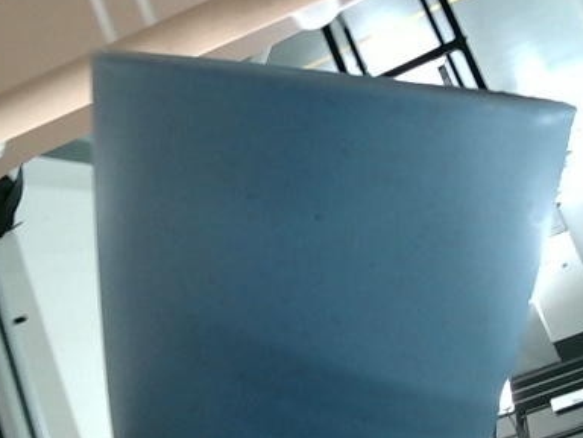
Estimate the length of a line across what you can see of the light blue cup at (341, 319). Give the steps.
Actual size: about 6.5 cm
Edges: (102, 296), (522, 338)
Apparent size = sqrt((522 - 102)^2 + (338 - 296)^2) = 422 px
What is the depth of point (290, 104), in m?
0.072
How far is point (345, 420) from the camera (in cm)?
8.7
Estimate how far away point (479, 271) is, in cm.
8.3
